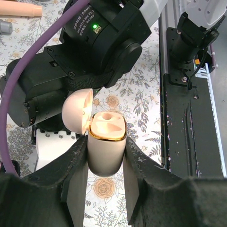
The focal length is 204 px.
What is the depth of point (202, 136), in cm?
46.1
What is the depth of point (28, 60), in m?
0.18
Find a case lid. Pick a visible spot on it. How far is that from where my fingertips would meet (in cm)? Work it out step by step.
Where the fingertips would meet: pixel (105, 141), depth ≈ 14.9 cm
Case lid: pixel (77, 111), depth ≈ 11.4 cm
Ahead = object depth - fingertip depth = 11.4 - 14.9 = -3.5 cm
Right of the fingertips ≈ -1.5 cm
Down from the fingertips ≈ -2.1 cm
Distance = sqrt(ahead^2 + right^2 + down^2) = sqrt((-3.5)^2 + (-1.5)^2 + (-2.1)^2) = 4.3 cm
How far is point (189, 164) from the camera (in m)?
0.43
